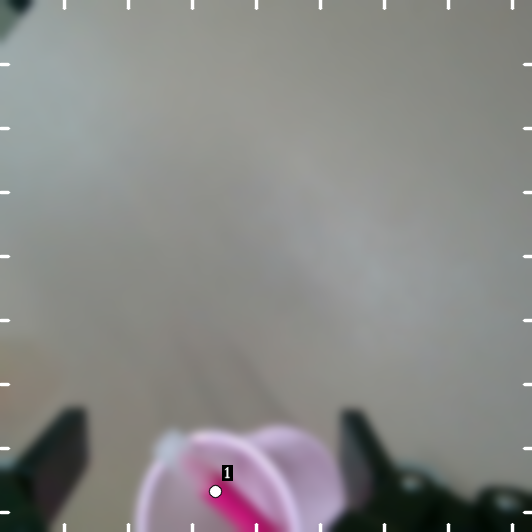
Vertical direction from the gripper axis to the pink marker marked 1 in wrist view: Down.
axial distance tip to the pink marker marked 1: 0.054 m.
